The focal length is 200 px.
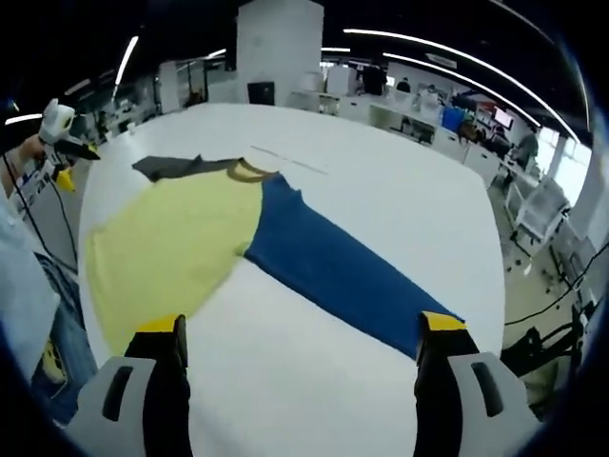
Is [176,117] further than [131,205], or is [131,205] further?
[176,117]

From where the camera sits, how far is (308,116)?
0.927m

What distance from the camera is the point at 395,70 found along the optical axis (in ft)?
14.382

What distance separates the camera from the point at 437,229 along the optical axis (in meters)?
0.329

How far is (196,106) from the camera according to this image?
1.541m

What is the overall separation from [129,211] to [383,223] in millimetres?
527

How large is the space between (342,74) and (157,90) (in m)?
5.815

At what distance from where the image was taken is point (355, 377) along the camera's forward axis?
0.518 feet

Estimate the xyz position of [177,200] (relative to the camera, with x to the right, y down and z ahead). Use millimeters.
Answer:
(-255, -57, 357)

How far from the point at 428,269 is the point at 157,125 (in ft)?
5.539

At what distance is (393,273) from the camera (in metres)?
0.254

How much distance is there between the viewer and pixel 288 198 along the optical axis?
1.199 feet

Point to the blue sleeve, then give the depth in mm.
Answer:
[334,276], 251 mm

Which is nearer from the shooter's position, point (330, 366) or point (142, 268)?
point (330, 366)

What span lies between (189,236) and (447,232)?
0.471 m

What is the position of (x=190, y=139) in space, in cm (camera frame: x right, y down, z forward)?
(-44.4, -35.8, 66.7)

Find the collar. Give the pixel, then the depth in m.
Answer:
[245,171], 0.443 m

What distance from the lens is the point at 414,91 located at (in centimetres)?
439.8
